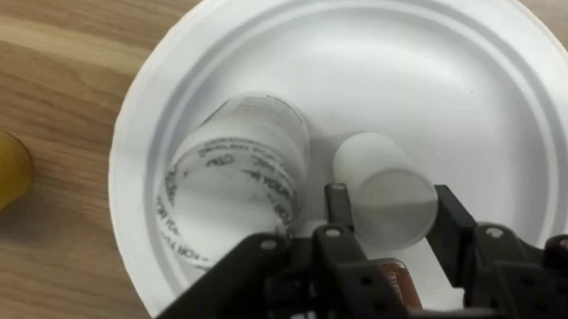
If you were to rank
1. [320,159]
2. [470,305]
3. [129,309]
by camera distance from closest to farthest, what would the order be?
[470,305] → [320,159] → [129,309]

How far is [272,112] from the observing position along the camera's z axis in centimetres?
16.8

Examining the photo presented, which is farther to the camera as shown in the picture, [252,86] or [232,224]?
[252,86]

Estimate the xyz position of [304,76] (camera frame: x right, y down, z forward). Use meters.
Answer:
(0.009, -0.037, 0.193)

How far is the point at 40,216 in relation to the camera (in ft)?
0.737

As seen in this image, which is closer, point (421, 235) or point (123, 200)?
point (421, 235)

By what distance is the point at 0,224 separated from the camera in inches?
8.95

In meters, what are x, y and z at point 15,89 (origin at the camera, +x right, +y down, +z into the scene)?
(-0.121, -0.032, 0.205)

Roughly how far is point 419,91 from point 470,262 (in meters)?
0.091

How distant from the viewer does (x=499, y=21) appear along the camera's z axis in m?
0.166

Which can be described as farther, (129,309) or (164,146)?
(129,309)

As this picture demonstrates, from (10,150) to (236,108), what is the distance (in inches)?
4.49

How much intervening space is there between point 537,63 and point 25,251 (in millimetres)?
255

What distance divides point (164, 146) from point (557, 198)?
17.6cm

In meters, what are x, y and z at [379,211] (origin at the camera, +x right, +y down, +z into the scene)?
(0.033, 0.018, 0.151)

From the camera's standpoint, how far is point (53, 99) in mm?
206

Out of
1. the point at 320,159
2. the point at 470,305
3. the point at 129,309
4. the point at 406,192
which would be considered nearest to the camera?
the point at 470,305

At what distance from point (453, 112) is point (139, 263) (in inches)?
6.34

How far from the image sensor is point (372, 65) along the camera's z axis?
0.190 meters

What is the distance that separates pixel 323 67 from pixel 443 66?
0.052 metres

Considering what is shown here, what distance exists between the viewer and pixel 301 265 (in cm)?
11.9

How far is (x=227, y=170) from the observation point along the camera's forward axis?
0.123 metres

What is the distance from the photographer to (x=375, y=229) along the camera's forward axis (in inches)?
6.02
